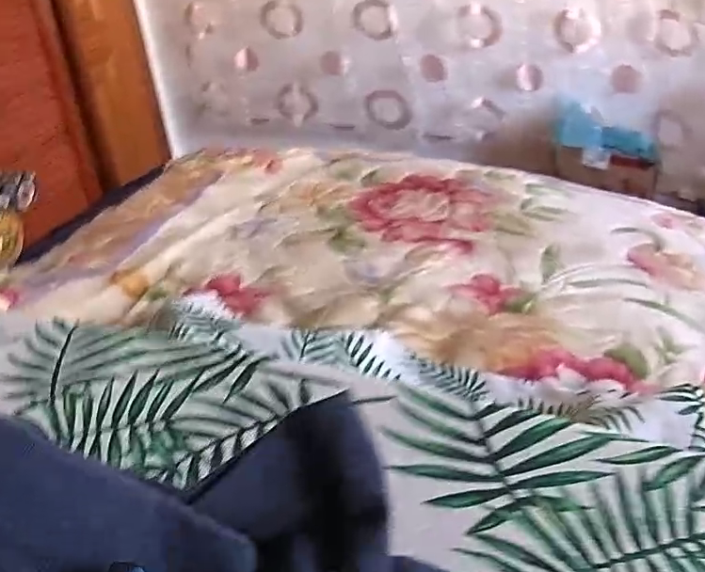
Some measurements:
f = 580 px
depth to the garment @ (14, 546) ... 4.6 inches.
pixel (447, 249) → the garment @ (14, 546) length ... 31.2 inches.
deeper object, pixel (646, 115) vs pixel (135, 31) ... Pixel (135, 31).
